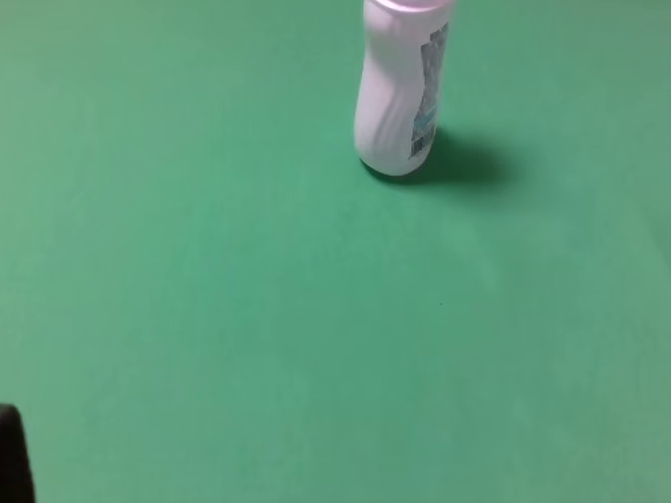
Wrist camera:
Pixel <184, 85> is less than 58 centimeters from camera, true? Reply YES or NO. YES
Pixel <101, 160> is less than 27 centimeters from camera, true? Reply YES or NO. NO
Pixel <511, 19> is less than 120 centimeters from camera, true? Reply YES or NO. YES
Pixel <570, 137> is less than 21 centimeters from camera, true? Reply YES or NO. NO
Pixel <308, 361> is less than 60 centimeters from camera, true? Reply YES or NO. YES
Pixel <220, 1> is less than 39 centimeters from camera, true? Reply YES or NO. NO
